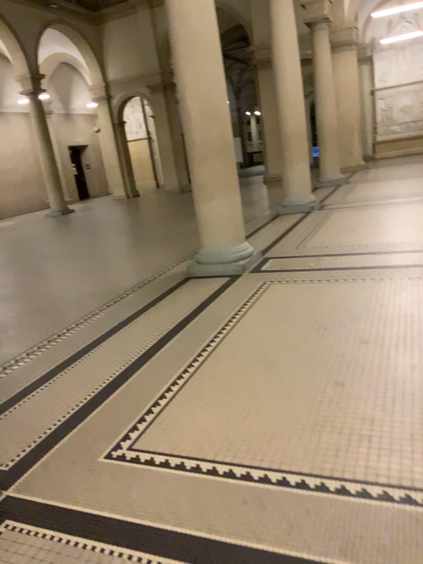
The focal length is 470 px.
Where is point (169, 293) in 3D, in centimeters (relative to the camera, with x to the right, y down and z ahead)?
(-42, 18, 478)

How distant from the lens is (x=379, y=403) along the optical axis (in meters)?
2.37

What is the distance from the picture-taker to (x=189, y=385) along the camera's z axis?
282 cm

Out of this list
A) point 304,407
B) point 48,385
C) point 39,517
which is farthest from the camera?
point 48,385

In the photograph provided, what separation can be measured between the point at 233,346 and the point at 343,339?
0.75m

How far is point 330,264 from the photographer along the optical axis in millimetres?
4855

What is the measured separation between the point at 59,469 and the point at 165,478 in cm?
54

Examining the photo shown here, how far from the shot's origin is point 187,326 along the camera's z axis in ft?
12.5

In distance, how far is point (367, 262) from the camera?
4715 mm

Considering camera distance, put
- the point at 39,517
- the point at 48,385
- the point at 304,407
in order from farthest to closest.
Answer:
the point at 48,385 > the point at 304,407 > the point at 39,517

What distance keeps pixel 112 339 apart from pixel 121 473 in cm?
175

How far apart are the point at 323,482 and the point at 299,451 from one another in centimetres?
22

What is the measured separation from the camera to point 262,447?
215 centimetres

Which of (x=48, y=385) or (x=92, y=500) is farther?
(x=48, y=385)

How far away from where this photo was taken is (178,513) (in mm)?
1834

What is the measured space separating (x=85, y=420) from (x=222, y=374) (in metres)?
0.84

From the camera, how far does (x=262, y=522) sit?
1728 millimetres

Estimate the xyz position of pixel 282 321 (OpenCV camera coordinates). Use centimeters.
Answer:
(55, 35, 359)

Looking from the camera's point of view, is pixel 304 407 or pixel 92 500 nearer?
pixel 92 500

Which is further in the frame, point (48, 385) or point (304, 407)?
point (48, 385)

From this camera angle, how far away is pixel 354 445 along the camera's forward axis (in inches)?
81.6

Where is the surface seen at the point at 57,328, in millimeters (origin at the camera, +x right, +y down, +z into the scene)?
(-1389, 475, 4246)

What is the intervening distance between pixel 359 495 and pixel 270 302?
2352mm
